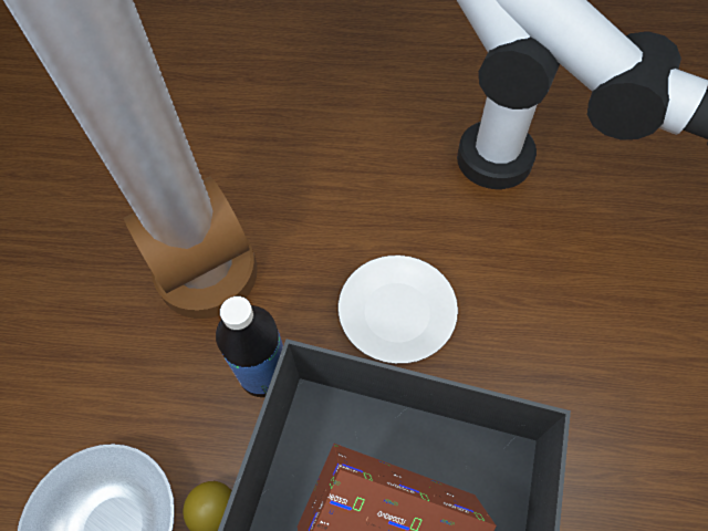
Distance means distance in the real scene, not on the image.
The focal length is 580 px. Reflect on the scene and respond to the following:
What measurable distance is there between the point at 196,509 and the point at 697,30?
3.627ft

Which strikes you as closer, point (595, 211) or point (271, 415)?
point (271, 415)

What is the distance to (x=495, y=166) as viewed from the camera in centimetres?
83.8

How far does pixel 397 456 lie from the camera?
0.672 metres

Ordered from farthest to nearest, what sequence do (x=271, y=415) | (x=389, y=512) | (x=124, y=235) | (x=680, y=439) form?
(x=124, y=235) → (x=680, y=439) → (x=271, y=415) → (x=389, y=512)

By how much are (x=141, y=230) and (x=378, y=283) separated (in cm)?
30.9

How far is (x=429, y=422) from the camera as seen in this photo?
0.691 meters

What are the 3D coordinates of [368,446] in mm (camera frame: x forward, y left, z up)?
(678, -18, -212)

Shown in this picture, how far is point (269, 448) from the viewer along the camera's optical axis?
641 millimetres

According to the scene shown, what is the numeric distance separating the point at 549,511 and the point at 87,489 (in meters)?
0.498

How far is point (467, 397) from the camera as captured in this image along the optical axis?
613 millimetres

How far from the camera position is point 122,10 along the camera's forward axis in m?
0.407

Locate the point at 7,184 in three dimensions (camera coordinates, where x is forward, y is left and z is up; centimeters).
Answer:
(88.6, 53.2, 12.5)

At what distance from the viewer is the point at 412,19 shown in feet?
3.458

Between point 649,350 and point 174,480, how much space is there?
1.977ft

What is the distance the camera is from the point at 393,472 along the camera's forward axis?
56.9 cm

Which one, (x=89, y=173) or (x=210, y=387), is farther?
(x=89, y=173)
